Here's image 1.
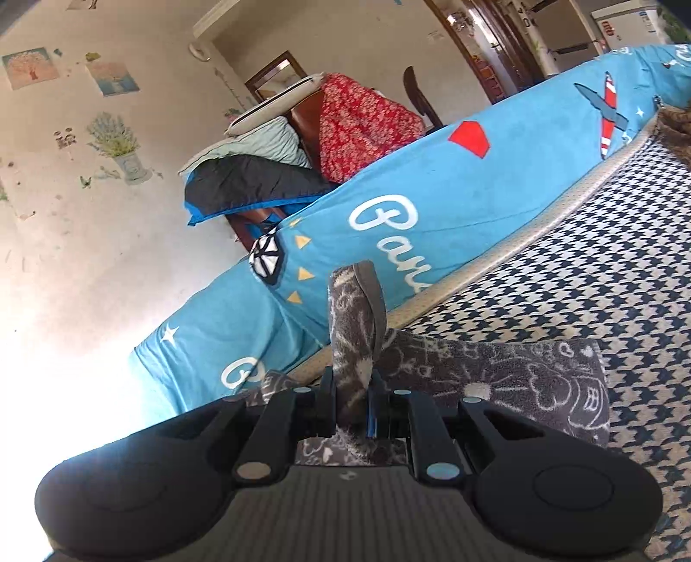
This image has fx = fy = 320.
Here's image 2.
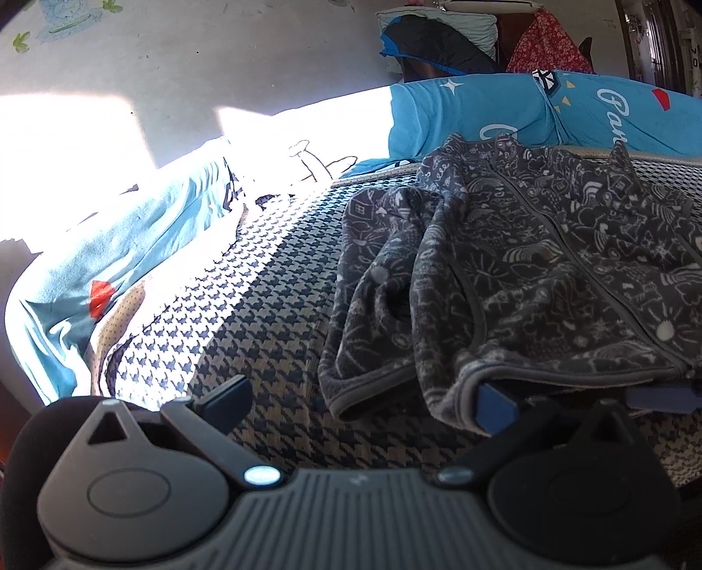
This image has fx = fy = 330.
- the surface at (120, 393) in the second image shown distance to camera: 27.8cm
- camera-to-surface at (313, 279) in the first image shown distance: 41.5cm
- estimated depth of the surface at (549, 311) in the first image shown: 26.9cm
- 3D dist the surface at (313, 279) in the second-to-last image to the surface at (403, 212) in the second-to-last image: 14.4cm
